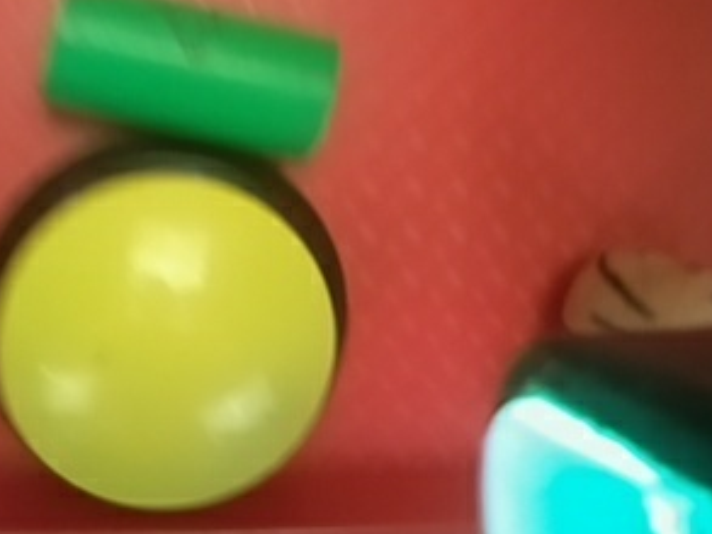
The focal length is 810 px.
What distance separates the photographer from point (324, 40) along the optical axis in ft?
0.54

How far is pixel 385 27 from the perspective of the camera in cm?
19.1

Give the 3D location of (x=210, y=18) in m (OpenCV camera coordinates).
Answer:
(-0.029, -0.051, 0.158)

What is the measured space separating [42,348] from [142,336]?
0.02 m

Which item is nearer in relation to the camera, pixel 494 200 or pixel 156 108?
pixel 156 108

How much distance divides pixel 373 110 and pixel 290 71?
0.04 metres

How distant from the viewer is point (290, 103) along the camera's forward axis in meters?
0.16

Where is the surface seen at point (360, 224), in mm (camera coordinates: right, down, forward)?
(2, -10, 197)

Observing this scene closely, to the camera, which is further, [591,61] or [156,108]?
[591,61]

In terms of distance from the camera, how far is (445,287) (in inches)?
8.08

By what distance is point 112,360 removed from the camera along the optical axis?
15.5 cm

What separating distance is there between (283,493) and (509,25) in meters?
0.13

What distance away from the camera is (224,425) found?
0.16 m

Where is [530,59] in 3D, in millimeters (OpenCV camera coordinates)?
(43, -50, 201)

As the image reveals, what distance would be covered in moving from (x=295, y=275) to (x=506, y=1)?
8.9 centimetres

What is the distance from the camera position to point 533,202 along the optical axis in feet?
0.68

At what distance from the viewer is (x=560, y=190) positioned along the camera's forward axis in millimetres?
208

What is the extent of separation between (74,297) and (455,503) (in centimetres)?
10.9

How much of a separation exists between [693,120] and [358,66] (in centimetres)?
8.8

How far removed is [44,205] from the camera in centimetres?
15.8
